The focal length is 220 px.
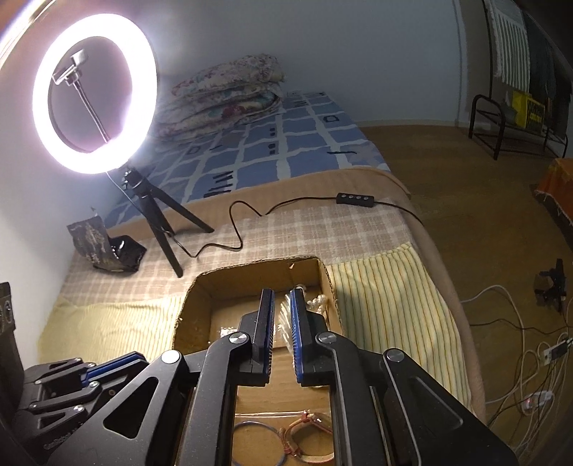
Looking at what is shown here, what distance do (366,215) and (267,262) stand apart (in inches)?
7.77

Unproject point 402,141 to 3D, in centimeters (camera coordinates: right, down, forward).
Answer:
(76.7, -62.0, 115.8)

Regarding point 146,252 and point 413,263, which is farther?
point 146,252

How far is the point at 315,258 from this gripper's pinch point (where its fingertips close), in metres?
0.122

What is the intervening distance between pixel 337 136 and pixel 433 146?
0.926 metres

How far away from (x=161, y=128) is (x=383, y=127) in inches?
56.27

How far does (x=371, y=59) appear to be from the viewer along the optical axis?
99.7 cm

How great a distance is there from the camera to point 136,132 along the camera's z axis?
0.225m

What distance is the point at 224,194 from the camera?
501 mm

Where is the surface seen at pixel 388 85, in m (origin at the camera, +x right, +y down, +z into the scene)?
(0.735, -1.056, 1.123)

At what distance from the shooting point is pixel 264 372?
2.71 inches

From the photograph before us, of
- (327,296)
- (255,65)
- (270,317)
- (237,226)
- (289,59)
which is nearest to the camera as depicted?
(270,317)

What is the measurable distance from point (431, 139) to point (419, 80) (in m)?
0.477

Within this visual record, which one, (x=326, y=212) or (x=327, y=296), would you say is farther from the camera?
(x=326, y=212)

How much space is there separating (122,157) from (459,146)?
1.687 m

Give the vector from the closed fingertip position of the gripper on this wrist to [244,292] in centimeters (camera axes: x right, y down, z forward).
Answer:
(-5.2, 3.6, 15.9)

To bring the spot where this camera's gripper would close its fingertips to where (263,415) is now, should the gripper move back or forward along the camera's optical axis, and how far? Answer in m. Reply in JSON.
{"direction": "forward", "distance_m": 0.055}

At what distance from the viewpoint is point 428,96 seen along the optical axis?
111.3cm

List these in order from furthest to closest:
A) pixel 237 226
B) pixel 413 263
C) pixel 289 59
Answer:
pixel 289 59
pixel 237 226
pixel 413 263

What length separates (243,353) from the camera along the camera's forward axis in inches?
2.98

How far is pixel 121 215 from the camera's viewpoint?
644mm

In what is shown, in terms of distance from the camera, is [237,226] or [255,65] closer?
[237,226]

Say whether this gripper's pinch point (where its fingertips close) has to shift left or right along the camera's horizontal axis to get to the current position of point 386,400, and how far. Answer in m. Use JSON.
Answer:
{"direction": "right", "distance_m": 0.035}

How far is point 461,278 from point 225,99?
1168 mm

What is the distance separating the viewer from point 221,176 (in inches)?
23.97

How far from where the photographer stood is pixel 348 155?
532 millimetres

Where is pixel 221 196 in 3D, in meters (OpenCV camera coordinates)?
(-0.141, -0.099, 0.499)
